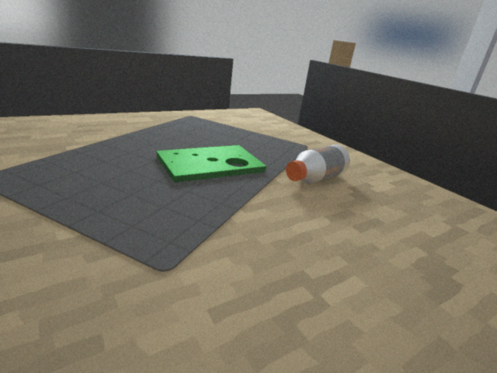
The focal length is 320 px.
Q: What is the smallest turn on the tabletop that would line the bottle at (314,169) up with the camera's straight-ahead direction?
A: About 46°
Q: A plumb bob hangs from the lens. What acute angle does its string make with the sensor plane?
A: About 26°
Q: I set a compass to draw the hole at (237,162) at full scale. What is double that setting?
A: About 0.038 m
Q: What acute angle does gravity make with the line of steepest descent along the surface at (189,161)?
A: About 90°
